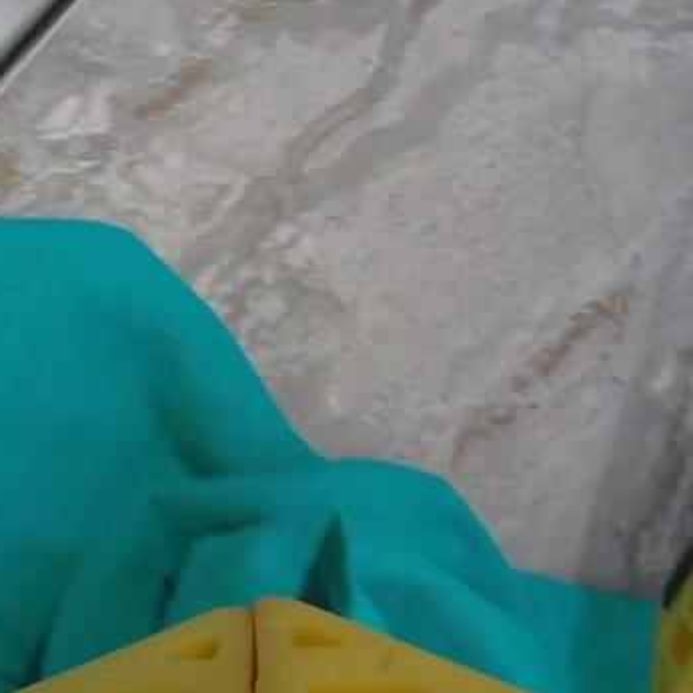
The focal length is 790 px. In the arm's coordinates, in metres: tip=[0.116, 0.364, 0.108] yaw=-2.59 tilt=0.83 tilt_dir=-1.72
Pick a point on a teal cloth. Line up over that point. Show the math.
Teal cloth: at (19, 459)
Going straight down, the gripper lands at: (18, 572)
Offset right in the picture: about -0.001 m
Offset up in the picture: about 0.024 m
Picture right, in the arm's axes = (cos(yaw), sin(yaw)) = (cos(-2.59), sin(-2.59)) = (-0.852, -0.524)
Picture up, in the arm's axes = (-sin(yaw), cos(yaw)) = (0.524, -0.852)
Move = offset right * picture right + offset up * picture up = -0.001 * (-0.852, -0.524) + 0.024 * (0.524, -0.852) = (0.013, -0.020) m
Target = tip + move = (0.116, 0.364) + (0.013, -0.020) = (0.129, 0.344) m
Distance to move = sqrt(0.013^2 + (-0.020)^2) = 0.024 m
Lined up before the move (within 0.02 m)? 0.024 >= 0.02, so no
